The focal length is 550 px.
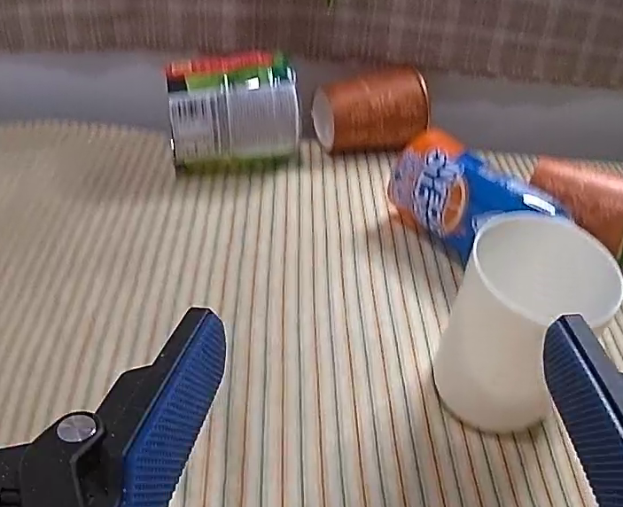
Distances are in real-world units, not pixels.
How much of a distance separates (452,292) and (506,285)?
77mm

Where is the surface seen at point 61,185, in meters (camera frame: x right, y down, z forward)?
(-0.190, -0.045, 0.380)

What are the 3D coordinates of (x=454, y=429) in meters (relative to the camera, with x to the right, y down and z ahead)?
(0.071, 0.092, 0.266)

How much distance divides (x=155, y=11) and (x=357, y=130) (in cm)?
19.9

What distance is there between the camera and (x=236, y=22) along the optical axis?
0.422 metres

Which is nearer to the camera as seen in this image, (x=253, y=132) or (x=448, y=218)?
(x=448, y=218)

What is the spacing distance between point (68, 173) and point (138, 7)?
149mm

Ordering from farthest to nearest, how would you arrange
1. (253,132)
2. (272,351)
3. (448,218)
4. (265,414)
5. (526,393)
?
(253,132) > (448,218) > (272,351) > (265,414) > (526,393)

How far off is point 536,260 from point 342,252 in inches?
5.47

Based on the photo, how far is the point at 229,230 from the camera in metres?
0.367

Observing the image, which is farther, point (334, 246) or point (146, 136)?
point (146, 136)

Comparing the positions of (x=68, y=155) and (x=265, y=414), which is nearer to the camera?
(x=265, y=414)

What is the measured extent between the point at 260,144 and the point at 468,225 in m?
0.160

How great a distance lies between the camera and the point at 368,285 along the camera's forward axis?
1.111ft

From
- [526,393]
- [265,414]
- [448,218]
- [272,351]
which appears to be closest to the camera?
[526,393]

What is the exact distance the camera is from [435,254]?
366 mm

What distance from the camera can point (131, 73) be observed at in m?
0.450

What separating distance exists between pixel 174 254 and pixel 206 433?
128mm

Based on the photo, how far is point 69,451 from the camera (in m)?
0.074

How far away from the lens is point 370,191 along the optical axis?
41.2 centimetres

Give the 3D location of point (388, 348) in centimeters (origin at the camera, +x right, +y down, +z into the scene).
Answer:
(4.2, 5.4, 30.3)

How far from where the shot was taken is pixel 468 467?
0.248m

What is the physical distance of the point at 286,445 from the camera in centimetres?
25.4
